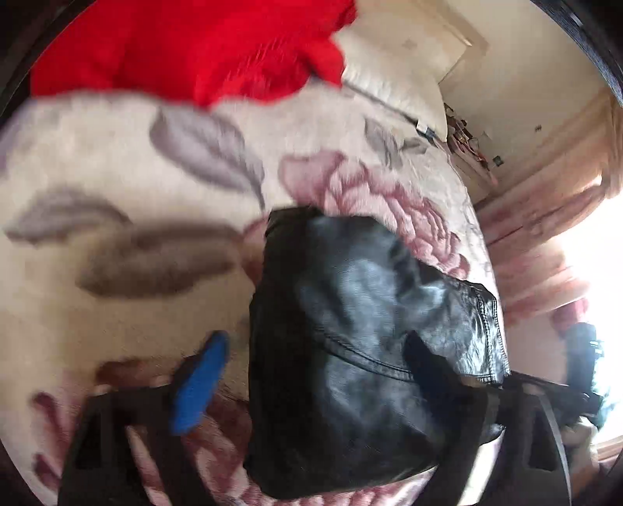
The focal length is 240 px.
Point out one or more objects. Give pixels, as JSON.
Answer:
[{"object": "red garment", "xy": [187, 43]}, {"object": "bright curtained window", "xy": [576, 234]}, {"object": "white pillow", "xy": [397, 86]}, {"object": "black leather jacket", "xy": [350, 350]}]

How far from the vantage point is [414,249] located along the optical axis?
438 millimetres
